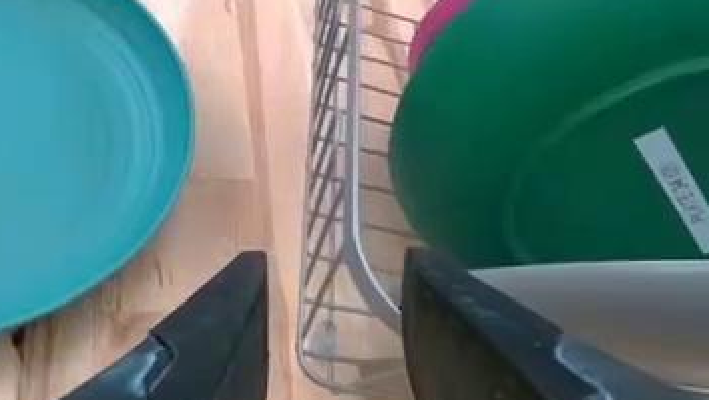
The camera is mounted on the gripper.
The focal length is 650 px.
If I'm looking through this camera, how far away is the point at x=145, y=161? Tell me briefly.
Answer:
Along the camera's viewing axis, the point at x=145, y=161 is 0.34 m out.
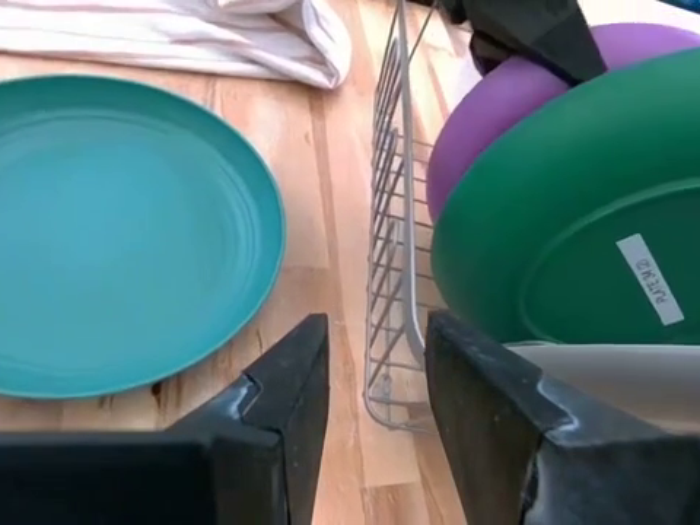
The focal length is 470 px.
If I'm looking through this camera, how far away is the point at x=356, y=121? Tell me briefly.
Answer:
Along the camera's viewing axis, the point at x=356, y=121 is 0.51 m out.
